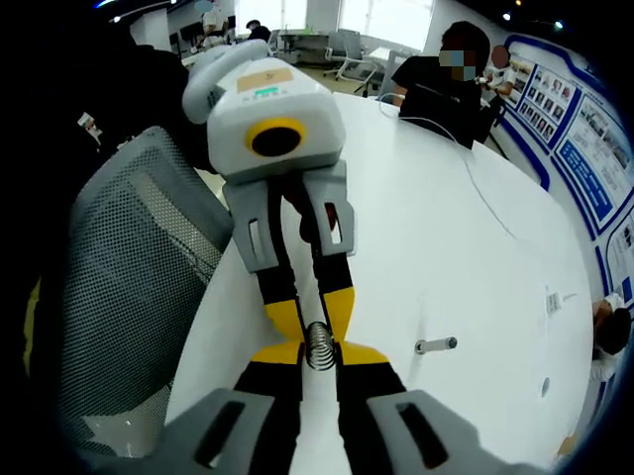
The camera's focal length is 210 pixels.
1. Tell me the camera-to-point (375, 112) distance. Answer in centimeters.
~45.0cm.
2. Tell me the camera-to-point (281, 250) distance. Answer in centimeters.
~13.9cm.
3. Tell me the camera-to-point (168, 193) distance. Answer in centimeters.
~17.2cm.
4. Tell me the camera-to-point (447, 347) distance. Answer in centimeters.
~14.0cm.
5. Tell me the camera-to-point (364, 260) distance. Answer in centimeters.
~23.8cm.
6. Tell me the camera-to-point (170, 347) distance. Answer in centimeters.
~20.1cm.
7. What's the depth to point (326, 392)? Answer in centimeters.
~16.5cm.
